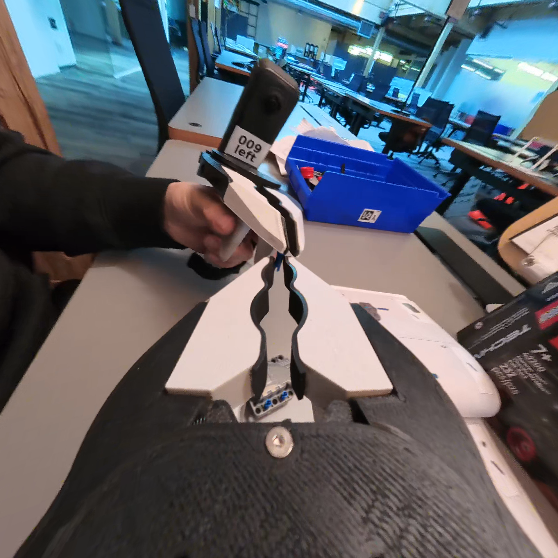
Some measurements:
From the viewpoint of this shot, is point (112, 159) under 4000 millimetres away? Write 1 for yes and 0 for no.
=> 1
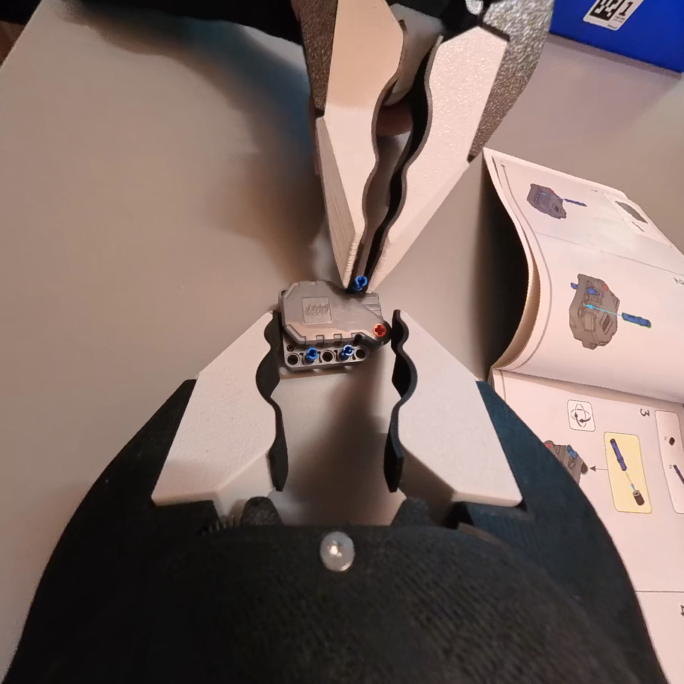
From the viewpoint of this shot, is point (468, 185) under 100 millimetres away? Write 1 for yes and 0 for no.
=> 0
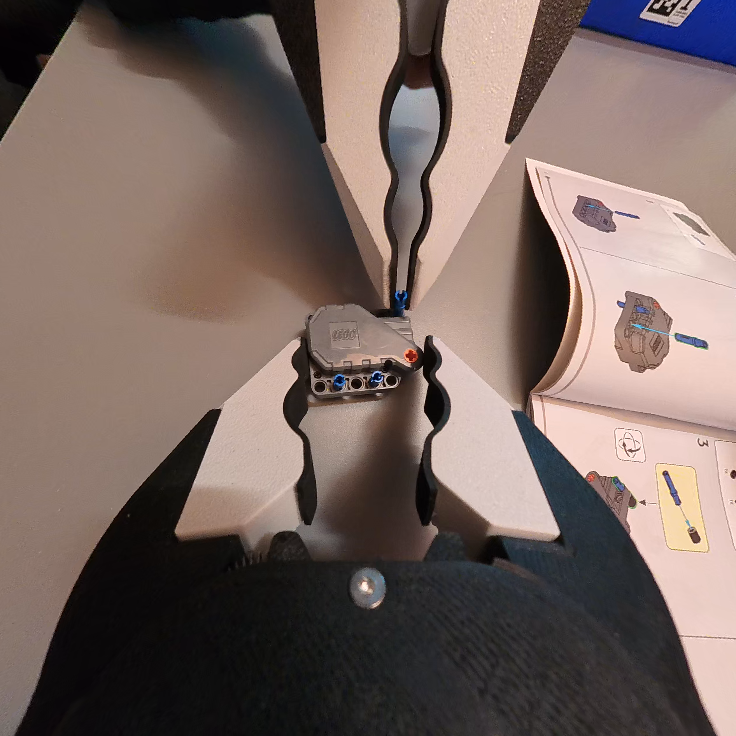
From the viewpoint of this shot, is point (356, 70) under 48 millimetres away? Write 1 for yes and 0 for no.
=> 0
